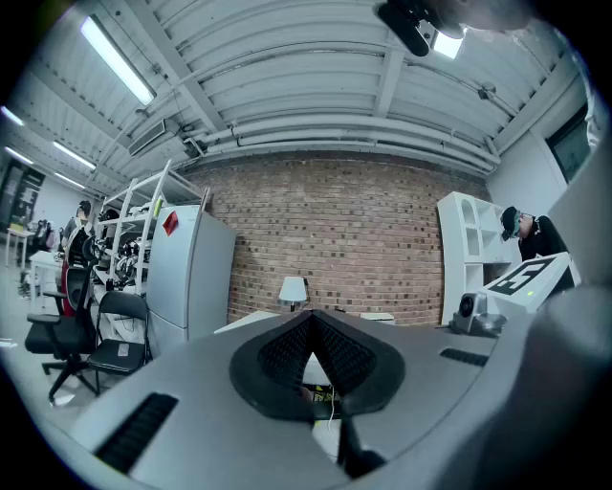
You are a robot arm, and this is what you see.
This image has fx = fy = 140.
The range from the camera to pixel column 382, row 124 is 106.9 centimeters.
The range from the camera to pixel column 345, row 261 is 125.5 centimeters.
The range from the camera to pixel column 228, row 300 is 123.0 centimeters.
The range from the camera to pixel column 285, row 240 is 135.6 centimeters.
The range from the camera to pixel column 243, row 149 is 147.4 centimeters.
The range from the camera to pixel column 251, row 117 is 141.2 centimeters.
